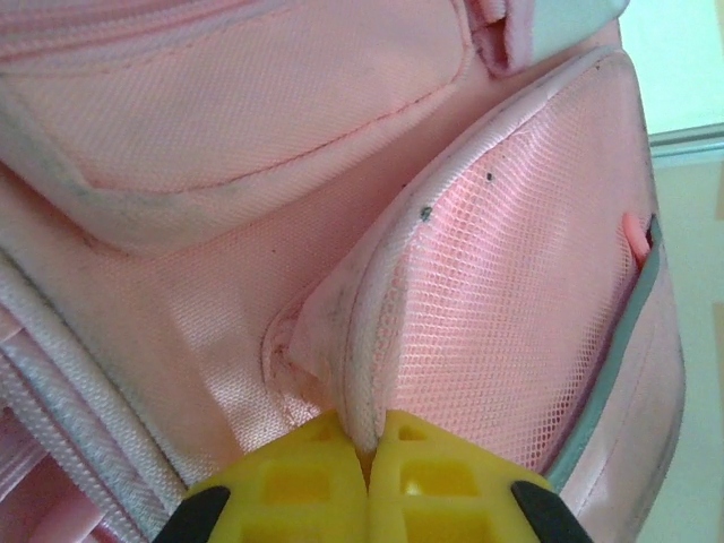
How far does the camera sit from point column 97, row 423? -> The camera is 0.076m from point column 97, row 423.
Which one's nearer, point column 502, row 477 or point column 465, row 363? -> It looks like point column 502, row 477 is nearer.
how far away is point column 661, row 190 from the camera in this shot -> It's roughly 0.672m from the lens.
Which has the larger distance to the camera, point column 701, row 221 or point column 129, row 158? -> Point column 701, row 221 is the farther one.
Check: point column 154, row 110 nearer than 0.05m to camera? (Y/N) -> N
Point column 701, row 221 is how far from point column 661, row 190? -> approx 0.074m
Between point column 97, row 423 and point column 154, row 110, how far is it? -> That's roughly 0.055m.
